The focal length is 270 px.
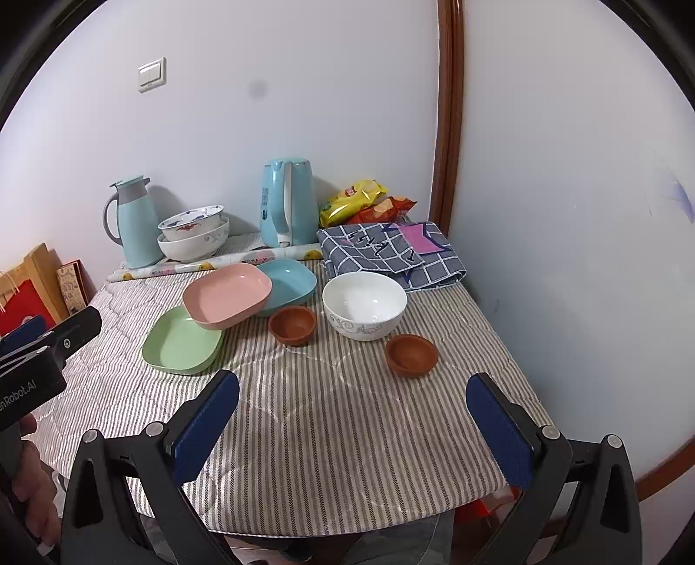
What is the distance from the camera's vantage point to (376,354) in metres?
0.37

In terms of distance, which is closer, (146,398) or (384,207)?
(146,398)

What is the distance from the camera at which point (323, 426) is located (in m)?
0.28

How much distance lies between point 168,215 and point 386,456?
0.80m

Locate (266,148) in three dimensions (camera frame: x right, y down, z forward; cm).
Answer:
(-22.3, -38.3, 59.0)

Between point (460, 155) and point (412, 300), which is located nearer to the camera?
point (412, 300)

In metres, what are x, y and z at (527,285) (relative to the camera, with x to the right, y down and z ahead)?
(0.357, -0.022, 0.459)

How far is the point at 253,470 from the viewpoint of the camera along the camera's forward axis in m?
0.23

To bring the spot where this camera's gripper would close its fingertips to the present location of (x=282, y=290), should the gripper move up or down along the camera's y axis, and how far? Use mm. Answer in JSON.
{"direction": "up", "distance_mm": 46}

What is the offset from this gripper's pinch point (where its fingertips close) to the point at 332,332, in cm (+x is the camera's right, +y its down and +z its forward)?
(-3.3, 1.9, 27.9)

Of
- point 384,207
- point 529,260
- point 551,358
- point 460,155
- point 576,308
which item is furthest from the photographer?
point 460,155

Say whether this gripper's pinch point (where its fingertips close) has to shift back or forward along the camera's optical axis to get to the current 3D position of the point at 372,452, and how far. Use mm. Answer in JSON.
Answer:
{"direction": "forward", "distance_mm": 130}

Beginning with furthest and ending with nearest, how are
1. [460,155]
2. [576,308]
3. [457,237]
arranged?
1. [457,237]
2. [460,155]
3. [576,308]

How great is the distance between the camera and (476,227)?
0.62 metres

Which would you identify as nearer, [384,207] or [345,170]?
[384,207]

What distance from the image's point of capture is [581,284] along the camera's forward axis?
31.6 centimetres

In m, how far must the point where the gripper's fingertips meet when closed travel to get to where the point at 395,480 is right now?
0.19

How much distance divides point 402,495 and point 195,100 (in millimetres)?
879

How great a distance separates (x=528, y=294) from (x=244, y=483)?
57.0 cm

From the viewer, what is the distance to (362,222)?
0.62 m

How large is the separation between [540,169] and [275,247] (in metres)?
0.58

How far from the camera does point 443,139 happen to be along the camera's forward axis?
24.34 inches

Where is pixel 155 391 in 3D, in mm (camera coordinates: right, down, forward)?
(-283, 137, 289)

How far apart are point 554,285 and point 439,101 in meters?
0.57

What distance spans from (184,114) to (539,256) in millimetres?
892

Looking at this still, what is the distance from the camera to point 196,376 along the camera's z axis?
0.33 m

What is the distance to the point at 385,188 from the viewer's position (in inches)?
23.80
